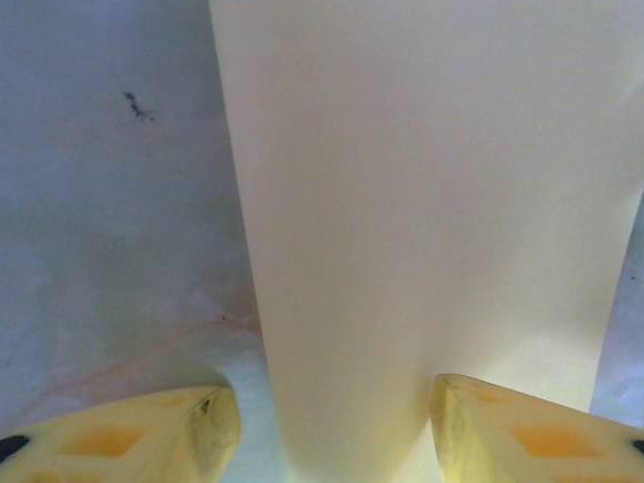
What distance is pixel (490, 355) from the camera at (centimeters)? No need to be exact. 11cm
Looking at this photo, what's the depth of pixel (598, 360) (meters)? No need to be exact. 0.12m
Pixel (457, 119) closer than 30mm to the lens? no
